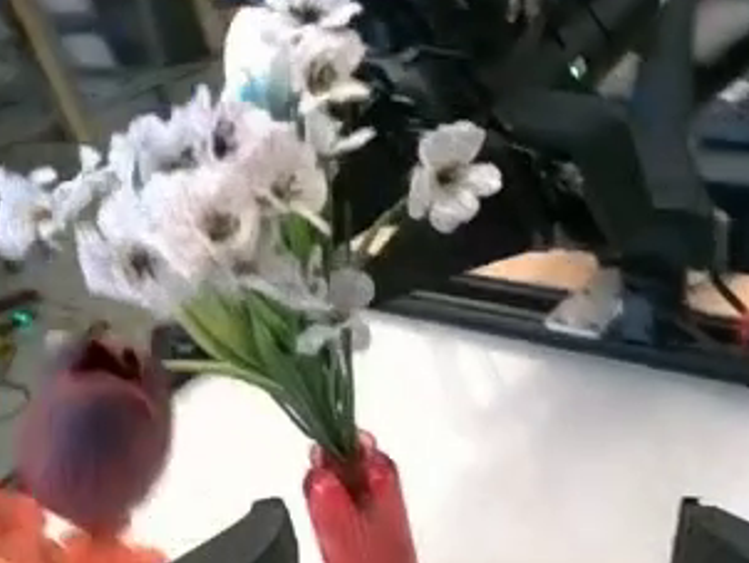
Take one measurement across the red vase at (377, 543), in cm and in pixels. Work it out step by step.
True size ≈ 4.9 cm
Edges: (322, 557), (411, 535)
Size in the image = √((411 - 322)² + (557 - 535)²) = 92 px
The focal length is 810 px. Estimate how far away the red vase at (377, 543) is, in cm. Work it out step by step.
Depth = focal length × true size / size in the image = 810 × 4.9 / 92 = 43.1 cm
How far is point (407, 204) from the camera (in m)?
0.304
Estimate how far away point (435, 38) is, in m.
0.315
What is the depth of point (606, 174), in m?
0.295
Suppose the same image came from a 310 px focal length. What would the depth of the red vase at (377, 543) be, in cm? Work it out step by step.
Depth = focal length × true size / size in the image = 310 × 4.9 / 92 = 16.5 cm
